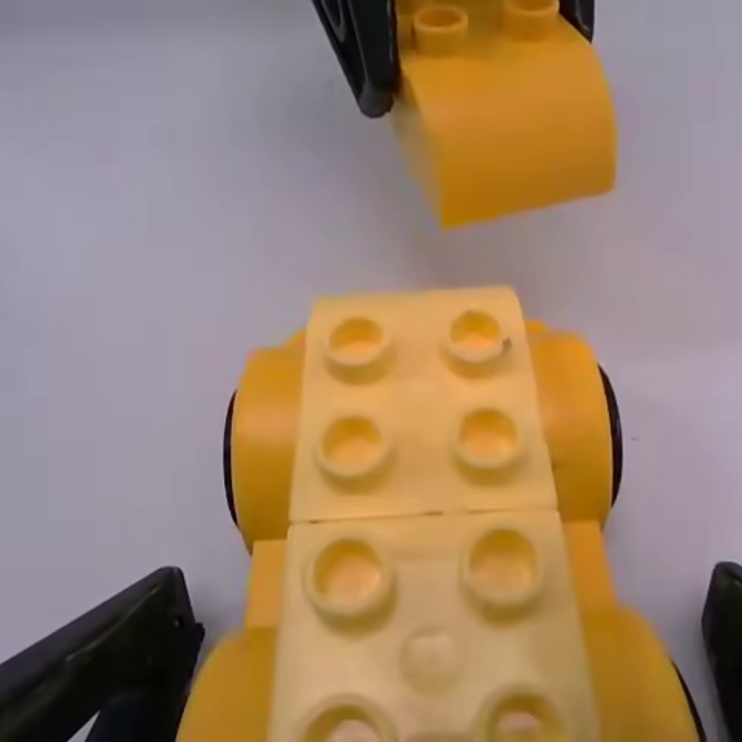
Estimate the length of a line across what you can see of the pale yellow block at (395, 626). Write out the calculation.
True span ≈ 3.1 cm
Endpoints: (282, 626), (580, 626)
Span in the image = 580 − 282 = 298 px
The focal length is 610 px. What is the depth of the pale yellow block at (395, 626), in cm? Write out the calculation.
Depth = focal length × true span / span in the image = 610 × 3.1 / 298 = 6.3 cm
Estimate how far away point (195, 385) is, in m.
0.132
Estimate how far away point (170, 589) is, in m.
0.088
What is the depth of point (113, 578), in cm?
10.6
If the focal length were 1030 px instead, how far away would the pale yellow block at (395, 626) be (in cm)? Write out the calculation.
Depth = focal length × true span / span in the image = 1030 × 3.1 / 298 = 10.7 cm
